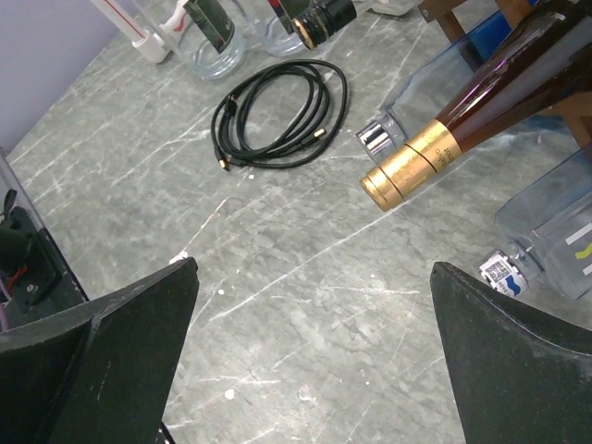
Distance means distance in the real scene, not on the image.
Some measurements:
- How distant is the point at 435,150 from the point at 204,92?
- 44.9 cm
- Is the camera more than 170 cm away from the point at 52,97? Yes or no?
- no
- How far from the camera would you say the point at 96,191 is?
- 62.4 cm
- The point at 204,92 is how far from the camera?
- 60.4 cm
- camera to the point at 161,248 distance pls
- 51.8 cm
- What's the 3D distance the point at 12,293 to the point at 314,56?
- 54.1 cm
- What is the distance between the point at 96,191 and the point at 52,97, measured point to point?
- 31.5 cm
